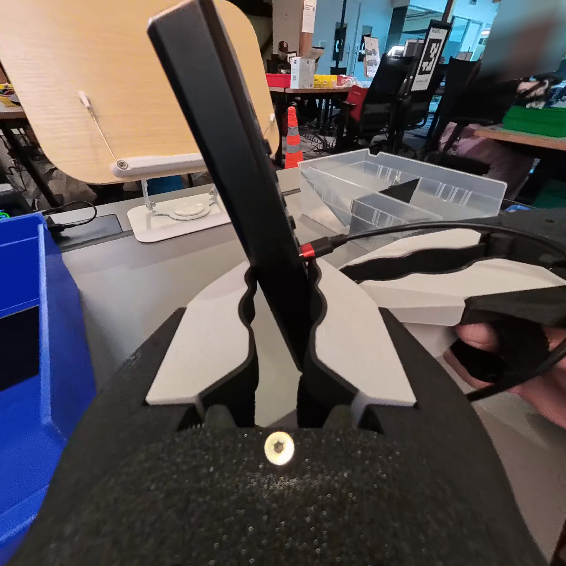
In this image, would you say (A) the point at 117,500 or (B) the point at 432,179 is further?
(B) the point at 432,179

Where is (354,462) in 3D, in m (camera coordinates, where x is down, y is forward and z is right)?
(0.036, 0.047, 0.014)

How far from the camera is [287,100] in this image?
2563 millimetres

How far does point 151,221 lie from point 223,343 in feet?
1.605

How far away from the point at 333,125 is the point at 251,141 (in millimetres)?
5325

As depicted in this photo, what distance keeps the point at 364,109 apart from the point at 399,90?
0.429 m

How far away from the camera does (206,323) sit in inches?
3.35

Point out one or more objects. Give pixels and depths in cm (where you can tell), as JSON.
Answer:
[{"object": "tilted light-wood board", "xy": [122, 92], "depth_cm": 32.4}, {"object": "grey table", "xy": [153, 284], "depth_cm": 34.0}, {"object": "hub", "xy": [214, 122], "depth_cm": 8.6}, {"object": "clear plastic divided tray", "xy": [413, 189]}, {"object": "dark rectangular panel", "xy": [92, 225], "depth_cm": 46.7}, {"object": "blue plastic bin", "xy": [33, 321]}]

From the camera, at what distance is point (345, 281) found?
0.108 m

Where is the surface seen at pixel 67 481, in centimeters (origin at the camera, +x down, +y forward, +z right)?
(4.0, 4.8, -4.3)

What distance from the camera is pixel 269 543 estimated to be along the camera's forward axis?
0.038 m

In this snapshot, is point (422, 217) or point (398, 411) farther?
point (422, 217)

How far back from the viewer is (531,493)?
175 mm

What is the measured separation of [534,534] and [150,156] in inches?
20.55

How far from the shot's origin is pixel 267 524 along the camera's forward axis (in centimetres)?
4.0

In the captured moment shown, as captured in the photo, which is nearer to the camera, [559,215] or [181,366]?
[181,366]

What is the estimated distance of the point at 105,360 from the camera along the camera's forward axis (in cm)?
25.0

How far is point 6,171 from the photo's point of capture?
184.1cm
